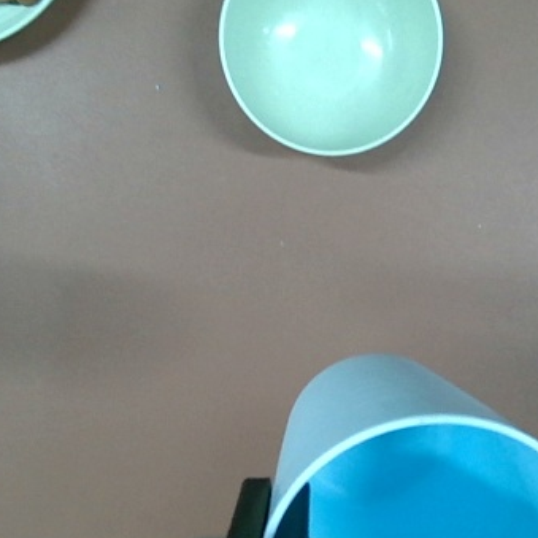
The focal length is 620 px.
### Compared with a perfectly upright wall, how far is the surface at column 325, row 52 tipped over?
89°

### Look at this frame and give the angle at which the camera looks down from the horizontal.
83°

